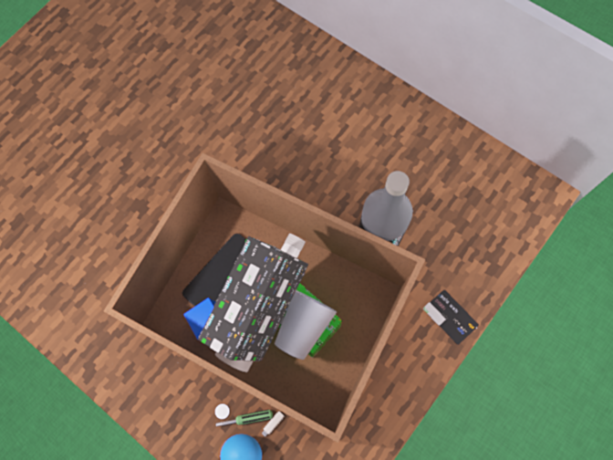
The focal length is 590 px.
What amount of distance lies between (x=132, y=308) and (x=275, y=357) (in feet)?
0.849

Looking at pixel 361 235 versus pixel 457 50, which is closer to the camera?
pixel 361 235

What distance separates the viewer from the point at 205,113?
47.11 inches

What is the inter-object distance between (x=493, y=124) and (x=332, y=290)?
44.1 cm

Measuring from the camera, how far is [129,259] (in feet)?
3.607

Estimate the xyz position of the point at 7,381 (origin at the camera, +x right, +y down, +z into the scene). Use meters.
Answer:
(-0.990, 0.504, 1.923)

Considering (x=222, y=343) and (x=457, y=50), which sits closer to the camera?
(x=222, y=343)

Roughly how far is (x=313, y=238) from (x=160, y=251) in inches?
10.83

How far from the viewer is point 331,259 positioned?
1093 mm

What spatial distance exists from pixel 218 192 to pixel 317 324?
334mm

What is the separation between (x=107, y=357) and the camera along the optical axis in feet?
3.418

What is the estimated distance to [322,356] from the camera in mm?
1038

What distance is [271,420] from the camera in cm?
100.0

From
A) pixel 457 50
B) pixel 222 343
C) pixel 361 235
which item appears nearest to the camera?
pixel 222 343

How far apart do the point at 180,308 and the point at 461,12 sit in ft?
2.265

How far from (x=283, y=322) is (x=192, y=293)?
0.206m

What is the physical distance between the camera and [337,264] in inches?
42.94

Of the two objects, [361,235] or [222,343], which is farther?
[361,235]

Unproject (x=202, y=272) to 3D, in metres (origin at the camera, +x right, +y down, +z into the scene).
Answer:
(-0.190, 0.078, 1.079)

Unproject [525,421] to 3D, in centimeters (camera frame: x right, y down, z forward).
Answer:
(68.1, 59.4, 187.9)

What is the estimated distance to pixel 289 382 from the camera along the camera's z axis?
102.4 centimetres

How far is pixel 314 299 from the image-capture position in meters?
1.001

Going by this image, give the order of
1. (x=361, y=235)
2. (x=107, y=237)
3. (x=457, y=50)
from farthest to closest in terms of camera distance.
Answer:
1. (x=107, y=237)
2. (x=457, y=50)
3. (x=361, y=235)
